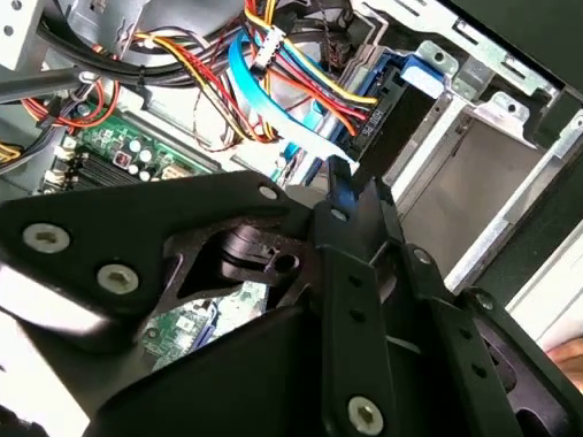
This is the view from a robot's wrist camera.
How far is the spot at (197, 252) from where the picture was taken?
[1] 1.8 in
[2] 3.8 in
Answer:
[2]
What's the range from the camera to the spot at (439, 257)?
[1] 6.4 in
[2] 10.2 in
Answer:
[2]
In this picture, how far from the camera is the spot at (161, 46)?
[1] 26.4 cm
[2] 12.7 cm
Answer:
[1]
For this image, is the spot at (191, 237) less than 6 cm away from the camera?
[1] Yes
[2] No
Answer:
[2]
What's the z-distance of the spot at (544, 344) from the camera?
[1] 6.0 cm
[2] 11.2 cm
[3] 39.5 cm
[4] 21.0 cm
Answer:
[3]
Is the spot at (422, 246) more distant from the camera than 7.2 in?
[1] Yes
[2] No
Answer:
[1]
